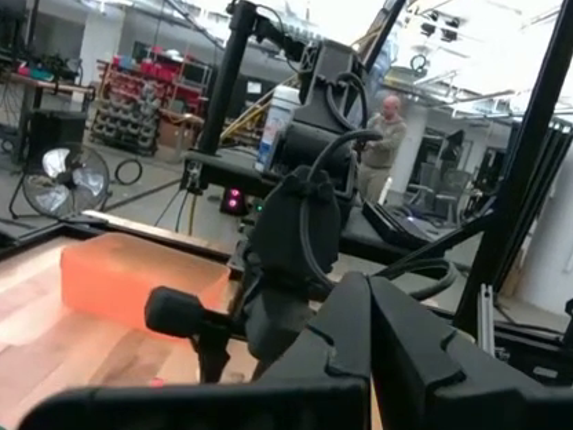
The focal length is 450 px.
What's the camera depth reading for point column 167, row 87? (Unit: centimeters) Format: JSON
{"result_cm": 458.7}
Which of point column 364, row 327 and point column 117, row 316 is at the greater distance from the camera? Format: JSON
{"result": "point column 117, row 316"}
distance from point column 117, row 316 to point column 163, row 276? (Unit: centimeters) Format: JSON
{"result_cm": 6.7}
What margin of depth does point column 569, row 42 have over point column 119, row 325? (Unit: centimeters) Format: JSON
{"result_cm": 12.2}
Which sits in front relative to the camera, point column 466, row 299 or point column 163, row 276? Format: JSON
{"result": "point column 163, row 276"}
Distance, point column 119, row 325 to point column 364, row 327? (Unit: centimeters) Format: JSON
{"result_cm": 51.1}
